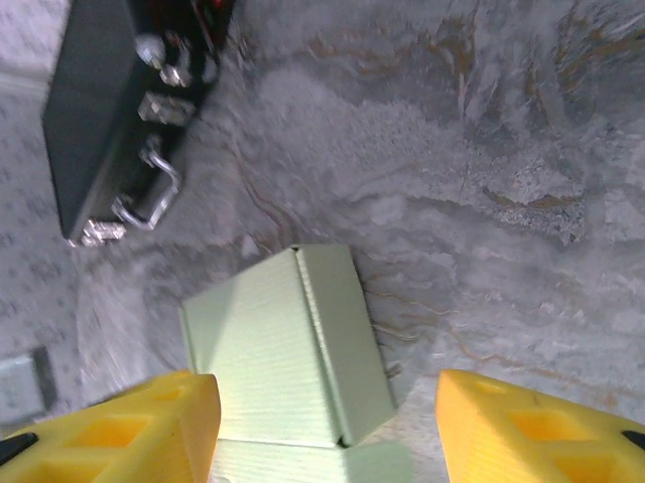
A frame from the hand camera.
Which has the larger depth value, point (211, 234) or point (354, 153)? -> point (211, 234)
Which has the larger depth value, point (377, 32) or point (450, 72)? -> point (377, 32)
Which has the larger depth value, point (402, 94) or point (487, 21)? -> point (402, 94)
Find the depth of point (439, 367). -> about 20.0 cm
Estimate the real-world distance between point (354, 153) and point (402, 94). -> about 4.4 cm
